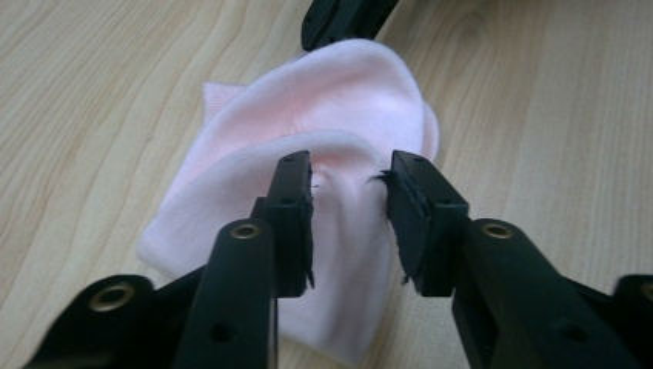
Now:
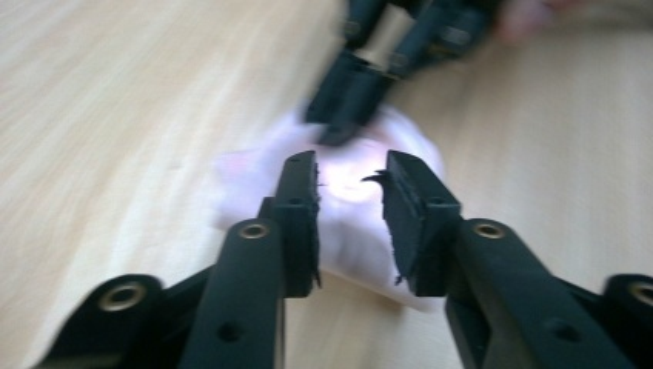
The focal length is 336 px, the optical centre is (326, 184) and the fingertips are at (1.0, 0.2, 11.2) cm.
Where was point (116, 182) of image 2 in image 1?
[83, 155]
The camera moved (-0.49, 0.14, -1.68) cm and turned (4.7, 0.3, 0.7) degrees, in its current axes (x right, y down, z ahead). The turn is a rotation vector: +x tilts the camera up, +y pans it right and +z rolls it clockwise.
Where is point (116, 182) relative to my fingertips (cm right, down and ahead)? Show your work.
In image 1: (83, 155)
Lens distortion: small
Corrected for the turn = (83, 155) rotated by (-4.7, -0.3, -0.7) degrees = (81, 186)
Disparity in x = 81 − 116 = -35 px
Pixels from centre = 81 − 326 = -245 px
Depth = (focal length × move right − pixels from centre × move ahead) / disparity = (336 × (-0.49) − (-245) × (-1.68)) / (-35) = (-164.64 − 411.6) / (-35) = -576.24 / (-35) = 16.5 cm
Right of the camera ≈ -10.5 cm
Down from the camera ≈ -0.1 cm
Offset = (right, down, depth) − fingertips = (-10.5, -0.1, 16.5) − (1.0, 0.2, 11.2) = (-11.5, -0.3, 5.3) cm
Would closing now pinch that exact spot? no
